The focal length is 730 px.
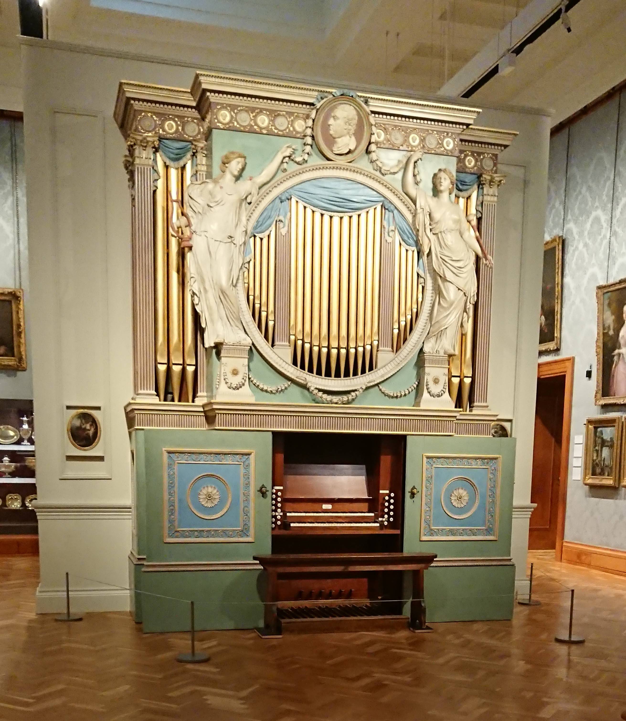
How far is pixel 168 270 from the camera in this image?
6.31 meters

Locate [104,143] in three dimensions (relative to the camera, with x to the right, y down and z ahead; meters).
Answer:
(-1.89, -1.96, 6.63)

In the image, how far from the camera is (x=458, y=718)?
13.9 ft

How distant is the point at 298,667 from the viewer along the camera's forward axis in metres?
5.03

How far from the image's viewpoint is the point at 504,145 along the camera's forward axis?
7.11 meters

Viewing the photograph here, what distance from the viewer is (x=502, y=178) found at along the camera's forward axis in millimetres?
7074

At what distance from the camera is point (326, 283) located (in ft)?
20.4

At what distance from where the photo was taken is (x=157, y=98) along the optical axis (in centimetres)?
614

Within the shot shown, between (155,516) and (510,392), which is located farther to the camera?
(510,392)

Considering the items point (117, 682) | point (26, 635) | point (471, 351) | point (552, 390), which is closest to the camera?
point (117, 682)

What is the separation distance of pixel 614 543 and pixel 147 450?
6.44 meters

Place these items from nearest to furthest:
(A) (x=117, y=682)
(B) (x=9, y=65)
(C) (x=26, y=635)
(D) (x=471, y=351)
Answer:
(A) (x=117, y=682), (C) (x=26, y=635), (D) (x=471, y=351), (B) (x=9, y=65)

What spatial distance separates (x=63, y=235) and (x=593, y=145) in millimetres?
7248

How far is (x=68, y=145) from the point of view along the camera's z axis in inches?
258

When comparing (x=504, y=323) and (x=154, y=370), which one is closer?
(x=154, y=370)

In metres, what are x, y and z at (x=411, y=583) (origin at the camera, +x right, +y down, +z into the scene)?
(0.84, 1.92, 6.30)

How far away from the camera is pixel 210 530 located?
5.96 metres

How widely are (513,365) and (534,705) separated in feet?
12.7

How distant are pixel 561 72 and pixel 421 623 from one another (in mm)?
7095

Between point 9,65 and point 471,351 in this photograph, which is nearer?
point 471,351

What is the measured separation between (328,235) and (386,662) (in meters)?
3.39

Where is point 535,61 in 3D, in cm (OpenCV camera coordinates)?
(280, -376, 923)

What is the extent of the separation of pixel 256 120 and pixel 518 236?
3135mm
